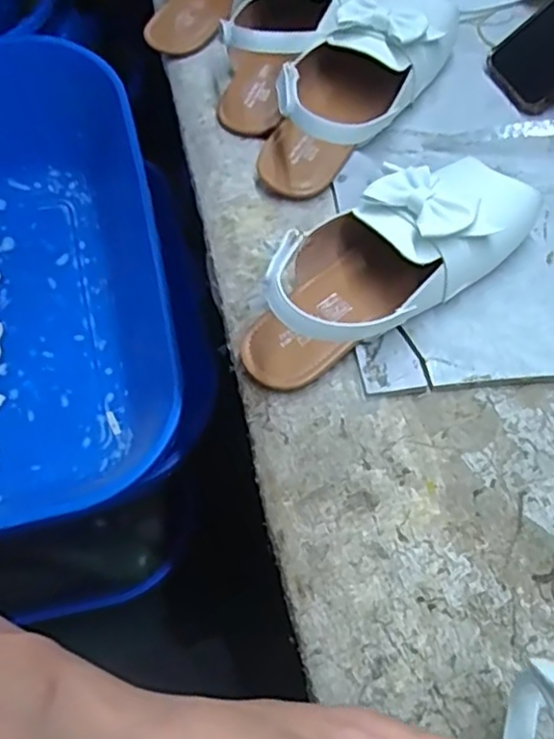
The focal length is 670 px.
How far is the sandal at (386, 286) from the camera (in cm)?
42.1
